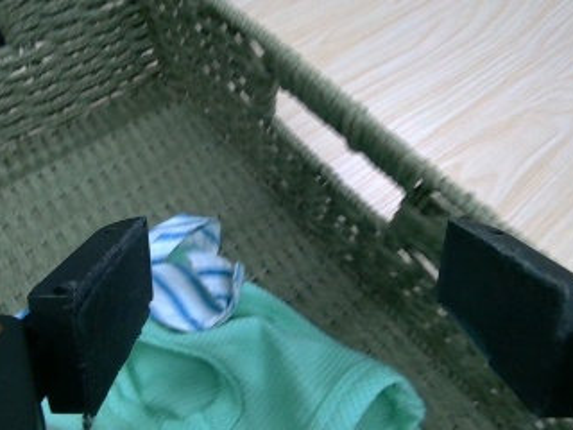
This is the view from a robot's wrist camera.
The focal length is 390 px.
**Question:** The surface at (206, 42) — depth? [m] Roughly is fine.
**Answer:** 0.21 m

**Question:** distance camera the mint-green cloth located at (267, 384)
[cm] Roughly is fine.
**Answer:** 18 cm

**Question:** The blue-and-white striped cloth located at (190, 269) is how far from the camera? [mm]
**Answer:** 191 mm

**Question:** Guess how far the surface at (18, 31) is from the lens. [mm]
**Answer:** 227 mm

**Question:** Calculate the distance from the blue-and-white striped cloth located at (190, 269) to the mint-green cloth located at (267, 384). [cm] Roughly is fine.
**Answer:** 7 cm

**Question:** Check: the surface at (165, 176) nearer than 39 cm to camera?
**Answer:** yes

